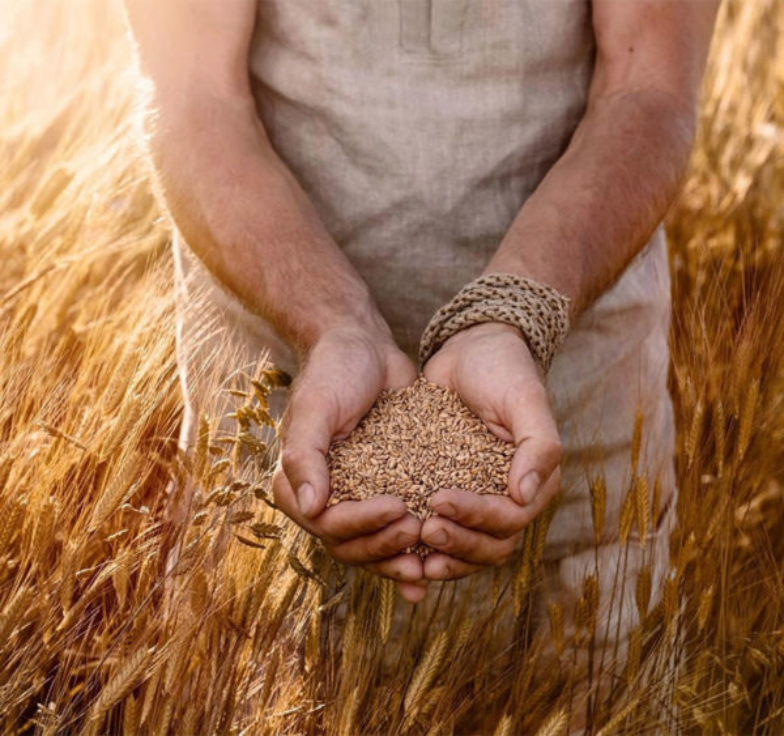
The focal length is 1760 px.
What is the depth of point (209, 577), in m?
0.903
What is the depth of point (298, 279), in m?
1.052
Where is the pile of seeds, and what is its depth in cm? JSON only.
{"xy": [418, 450], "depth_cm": 101.4}
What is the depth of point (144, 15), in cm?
114.7
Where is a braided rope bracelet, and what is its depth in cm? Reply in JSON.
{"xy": [503, 309], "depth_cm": 101.1}
